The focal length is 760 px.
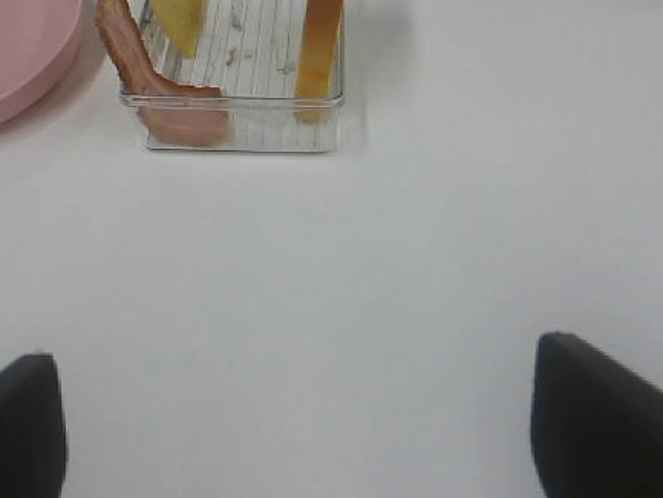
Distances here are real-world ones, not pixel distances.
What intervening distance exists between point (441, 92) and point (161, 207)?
20.1 cm

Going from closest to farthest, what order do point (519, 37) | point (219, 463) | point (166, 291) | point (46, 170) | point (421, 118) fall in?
point (219, 463), point (166, 291), point (46, 170), point (421, 118), point (519, 37)

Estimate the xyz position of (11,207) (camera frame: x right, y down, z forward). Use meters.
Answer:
(-0.188, -0.024, 0.441)

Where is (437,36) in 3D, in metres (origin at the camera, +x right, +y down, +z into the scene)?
(0.075, -0.151, 0.542)

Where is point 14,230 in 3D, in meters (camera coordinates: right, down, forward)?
(-0.182, -0.010, 0.431)

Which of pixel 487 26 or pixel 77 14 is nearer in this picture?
pixel 77 14

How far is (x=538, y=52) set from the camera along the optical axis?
20.99 inches

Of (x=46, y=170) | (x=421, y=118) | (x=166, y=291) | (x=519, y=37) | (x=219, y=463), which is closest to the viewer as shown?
(x=219, y=463)

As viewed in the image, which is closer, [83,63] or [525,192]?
[525,192]

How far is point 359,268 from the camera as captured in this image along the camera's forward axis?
42.4cm

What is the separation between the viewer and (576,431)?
0.108m

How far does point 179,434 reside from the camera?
366 mm

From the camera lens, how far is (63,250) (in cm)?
42.5

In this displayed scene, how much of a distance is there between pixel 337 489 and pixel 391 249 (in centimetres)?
13.7

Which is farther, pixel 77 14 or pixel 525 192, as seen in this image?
pixel 77 14

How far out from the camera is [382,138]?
48.2 cm

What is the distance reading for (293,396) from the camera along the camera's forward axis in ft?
1.245

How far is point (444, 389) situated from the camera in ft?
1.260

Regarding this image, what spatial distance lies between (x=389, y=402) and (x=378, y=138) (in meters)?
0.176

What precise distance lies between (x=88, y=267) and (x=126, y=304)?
0.034 meters

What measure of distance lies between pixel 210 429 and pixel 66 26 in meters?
0.311

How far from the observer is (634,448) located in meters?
0.094

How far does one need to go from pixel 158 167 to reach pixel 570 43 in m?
0.298
